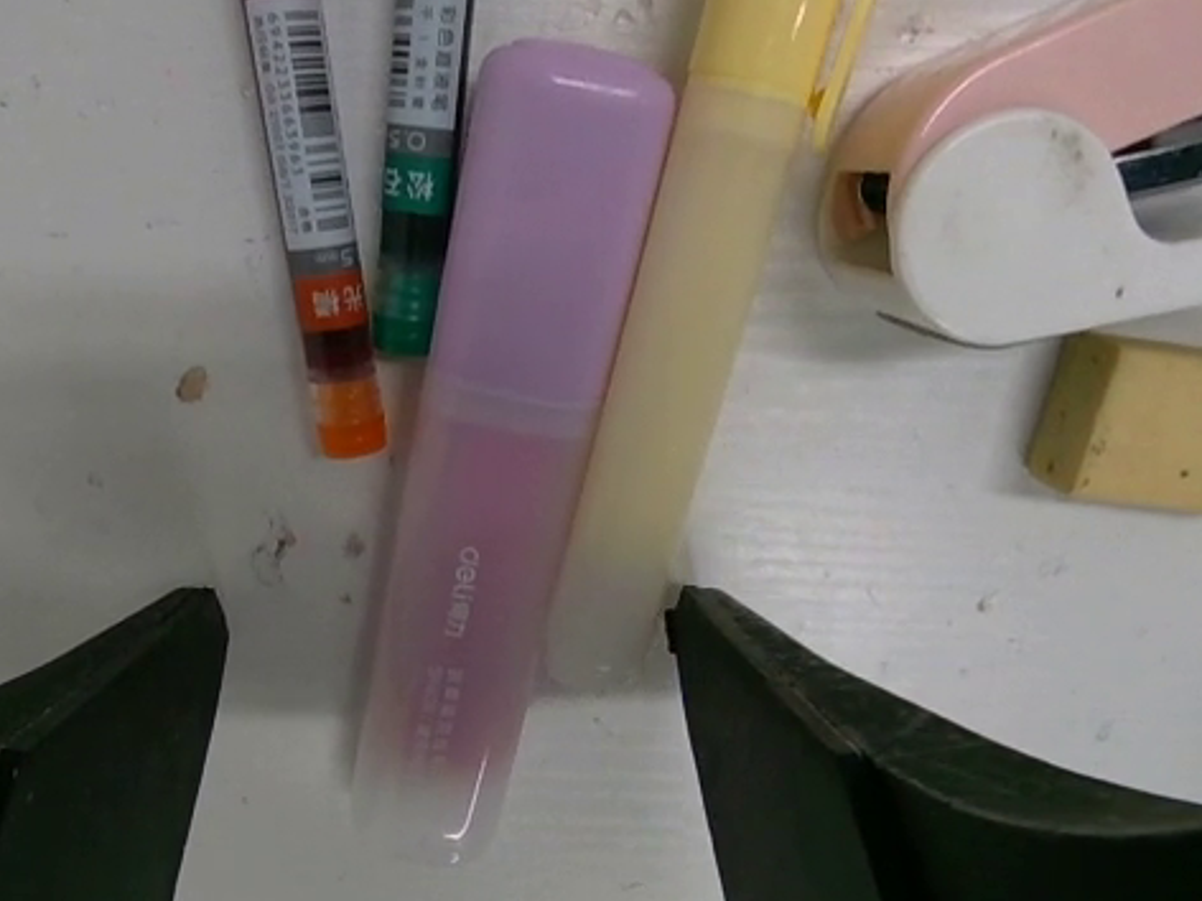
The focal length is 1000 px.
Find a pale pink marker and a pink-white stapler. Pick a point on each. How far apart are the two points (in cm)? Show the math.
Pale pink marker: at (571, 120), depth ≈ 11.2 cm
Pink-white stapler: at (1070, 176), depth ≈ 10.5 cm
Offset across the image ≈ 5.3 cm
Depth offset = 11.2 − 10.5 = 0.7 cm
Distance = √(offset across the image² + depth offset²) = √(5.3² + 0.7²) = 5.3 cm
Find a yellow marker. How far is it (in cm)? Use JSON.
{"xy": [752, 90], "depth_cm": 11.1}
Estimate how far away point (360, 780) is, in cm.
15.6
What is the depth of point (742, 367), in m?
0.138
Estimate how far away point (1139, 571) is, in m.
0.149
